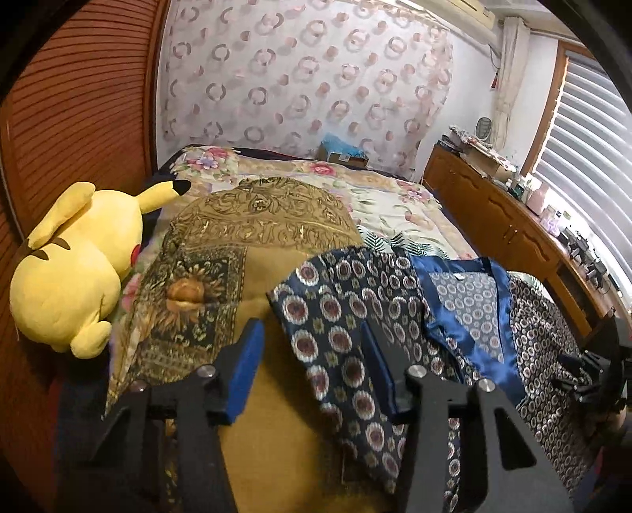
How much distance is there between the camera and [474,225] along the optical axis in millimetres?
1504

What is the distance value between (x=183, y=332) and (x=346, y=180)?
1.175 metres

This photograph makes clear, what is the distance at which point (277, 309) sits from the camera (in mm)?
122

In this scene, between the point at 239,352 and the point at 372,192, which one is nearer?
the point at 239,352

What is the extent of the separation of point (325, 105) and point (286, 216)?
181.3 centimetres

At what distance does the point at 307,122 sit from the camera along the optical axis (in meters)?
1.664

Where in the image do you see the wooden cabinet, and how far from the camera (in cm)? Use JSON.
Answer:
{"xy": [509, 233], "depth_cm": 119.1}

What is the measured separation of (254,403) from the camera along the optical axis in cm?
10.9

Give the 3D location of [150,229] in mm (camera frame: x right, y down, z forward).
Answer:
(-446, -88, 552)

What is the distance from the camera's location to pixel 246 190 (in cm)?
22.7

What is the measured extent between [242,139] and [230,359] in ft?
6.387

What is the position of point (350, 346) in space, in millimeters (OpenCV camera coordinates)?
(21, 47, 129)

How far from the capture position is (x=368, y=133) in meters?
1.771

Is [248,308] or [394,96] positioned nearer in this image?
[248,308]

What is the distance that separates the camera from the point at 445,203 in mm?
1837

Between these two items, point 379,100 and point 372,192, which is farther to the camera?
point 379,100

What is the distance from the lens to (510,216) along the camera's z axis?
1.178 m
